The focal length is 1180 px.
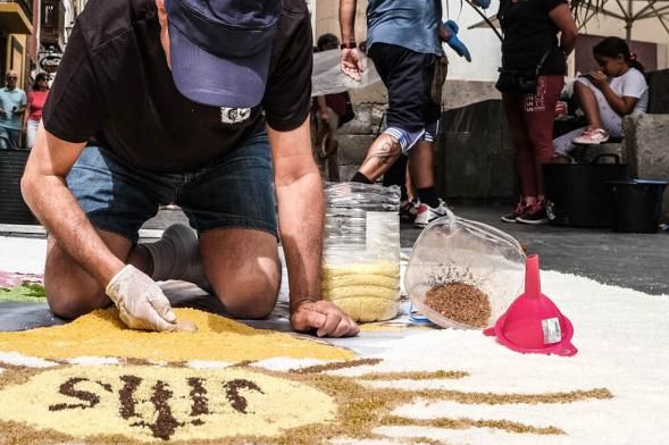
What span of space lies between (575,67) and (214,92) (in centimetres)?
1064

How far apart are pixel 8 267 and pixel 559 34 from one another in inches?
161

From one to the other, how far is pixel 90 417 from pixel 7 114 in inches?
589

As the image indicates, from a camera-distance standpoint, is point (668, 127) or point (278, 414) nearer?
point (278, 414)

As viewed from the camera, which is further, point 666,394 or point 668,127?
point 668,127

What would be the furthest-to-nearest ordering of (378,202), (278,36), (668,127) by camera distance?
(668,127) > (378,202) > (278,36)

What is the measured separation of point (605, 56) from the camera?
310 inches

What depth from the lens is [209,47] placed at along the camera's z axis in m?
2.12

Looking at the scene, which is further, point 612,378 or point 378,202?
point 378,202

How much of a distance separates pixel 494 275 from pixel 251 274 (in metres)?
0.59

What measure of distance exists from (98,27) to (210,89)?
405mm

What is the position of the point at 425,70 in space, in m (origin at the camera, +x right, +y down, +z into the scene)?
(0.44, -0.73, 5.68)

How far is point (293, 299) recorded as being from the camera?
8.61ft

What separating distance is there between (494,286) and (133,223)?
916 millimetres

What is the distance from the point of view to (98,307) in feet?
8.90

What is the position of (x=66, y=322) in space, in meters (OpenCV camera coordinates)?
(-0.60, 0.23, 2.65)

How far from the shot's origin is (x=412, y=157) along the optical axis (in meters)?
5.95

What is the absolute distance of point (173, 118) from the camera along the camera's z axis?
2575mm

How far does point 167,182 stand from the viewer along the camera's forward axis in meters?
3.01

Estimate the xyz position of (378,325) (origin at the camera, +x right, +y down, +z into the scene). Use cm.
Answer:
(10, 24, 285)

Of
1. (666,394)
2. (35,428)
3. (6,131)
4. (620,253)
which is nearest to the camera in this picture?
(35,428)

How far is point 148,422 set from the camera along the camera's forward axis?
1.63m

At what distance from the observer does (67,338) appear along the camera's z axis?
2284 millimetres
